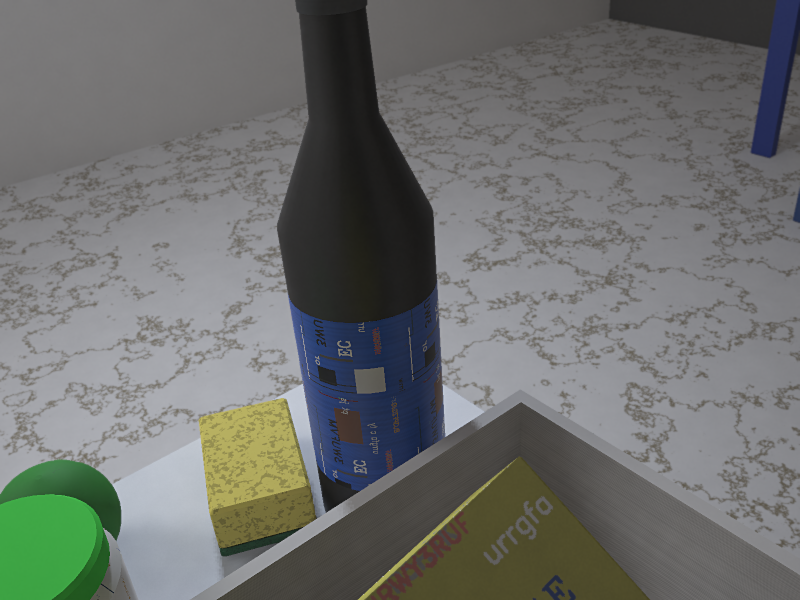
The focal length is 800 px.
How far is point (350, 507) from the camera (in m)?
0.38
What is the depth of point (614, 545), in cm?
41.6
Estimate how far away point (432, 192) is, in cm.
253.5
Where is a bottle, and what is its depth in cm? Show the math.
Position in the image: (358, 267)
Endpoints: (282, 261), (434, 235)
Apparent span = √((434 - 282)² + (261 - 235)²) = 154 px
True span ≈ 7.3 cm
Distance = focal length × true span / apparent span = 800 × 7.3 / 154 = 37.9 cm
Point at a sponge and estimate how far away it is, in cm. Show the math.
Position in the image: (254, 476)
Endpoints: (206, 488), (303, 464)
Apparent span = √((303 - 206)² + (488 - 464)²) = 100 px
True span ≈ 5.5 cm
Distance = focal length × true span / apparent span = 800 × 5.5 / 100 = 44.0 cm
